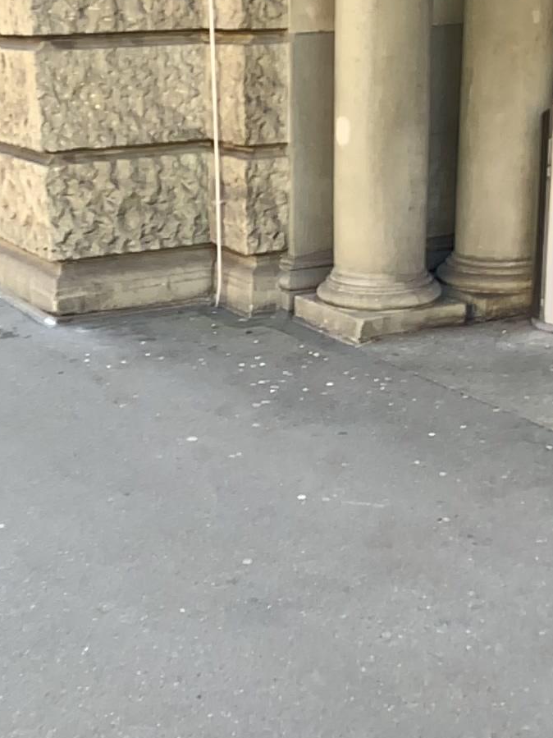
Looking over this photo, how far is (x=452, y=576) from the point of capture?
349 cm

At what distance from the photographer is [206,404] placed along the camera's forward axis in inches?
194

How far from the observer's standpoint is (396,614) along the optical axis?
330 centimetres

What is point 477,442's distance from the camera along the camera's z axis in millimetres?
4452

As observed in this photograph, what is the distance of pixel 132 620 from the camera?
10.7ft
